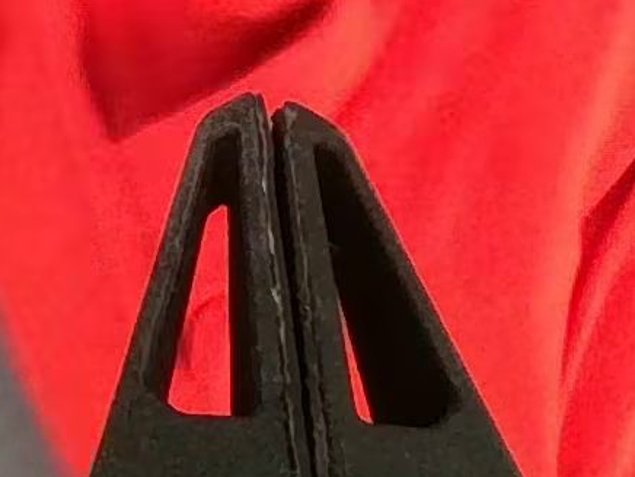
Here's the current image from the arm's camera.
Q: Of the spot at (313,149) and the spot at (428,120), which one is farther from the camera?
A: The spot at (428,120)
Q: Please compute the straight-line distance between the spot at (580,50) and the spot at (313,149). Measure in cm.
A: 13.7 cm
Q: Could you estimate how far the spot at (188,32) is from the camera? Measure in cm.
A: 20.0 cm
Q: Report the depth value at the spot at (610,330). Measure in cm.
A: 24.1 cm
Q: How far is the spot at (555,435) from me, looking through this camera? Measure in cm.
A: 23.3 cm
